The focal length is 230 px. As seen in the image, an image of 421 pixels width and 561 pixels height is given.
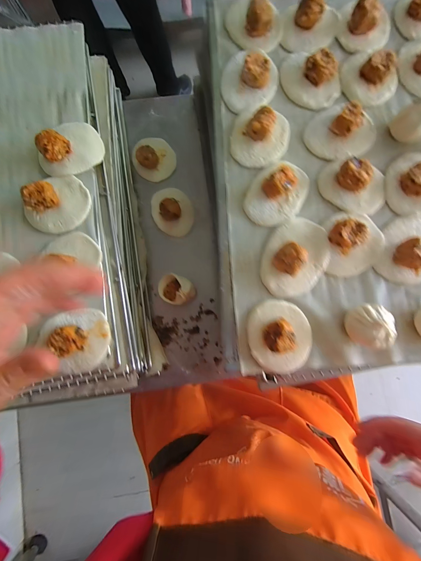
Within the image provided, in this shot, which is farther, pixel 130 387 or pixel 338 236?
pixel 130 387

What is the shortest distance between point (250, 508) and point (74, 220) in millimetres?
410

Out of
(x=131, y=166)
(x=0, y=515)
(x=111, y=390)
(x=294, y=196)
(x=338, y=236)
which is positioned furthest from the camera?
(x=0, y=515)

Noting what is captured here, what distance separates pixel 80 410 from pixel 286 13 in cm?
175.1

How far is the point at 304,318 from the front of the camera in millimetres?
309

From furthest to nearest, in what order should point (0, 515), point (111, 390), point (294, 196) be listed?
point (0, 515)
point (111, 390)
point (294, 196)

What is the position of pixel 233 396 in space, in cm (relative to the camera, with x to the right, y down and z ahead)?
(4.7, 24.1, 47.4)

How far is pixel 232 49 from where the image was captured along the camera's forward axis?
364mm

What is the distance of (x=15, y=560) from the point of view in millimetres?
1016

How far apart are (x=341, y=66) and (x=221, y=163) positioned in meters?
0.258

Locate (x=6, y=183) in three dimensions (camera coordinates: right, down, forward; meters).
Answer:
(-0.323, -0.154, 0.361)

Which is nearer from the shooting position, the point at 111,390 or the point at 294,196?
the point at 294,196

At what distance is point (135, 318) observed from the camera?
396 millimetres

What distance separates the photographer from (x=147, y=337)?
40.5 cm

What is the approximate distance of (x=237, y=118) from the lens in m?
0.346

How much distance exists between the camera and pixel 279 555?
0.164 meters

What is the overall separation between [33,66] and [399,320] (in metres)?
0.703

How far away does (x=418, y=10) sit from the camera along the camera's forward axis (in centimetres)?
36.1

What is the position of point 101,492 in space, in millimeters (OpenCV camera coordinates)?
(-601, 1175, 1260)

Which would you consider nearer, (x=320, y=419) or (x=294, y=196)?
(x=294, y=196)

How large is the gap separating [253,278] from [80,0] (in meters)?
1.243

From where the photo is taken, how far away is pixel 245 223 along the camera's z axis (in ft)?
1.090

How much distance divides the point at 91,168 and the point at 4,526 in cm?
163.3
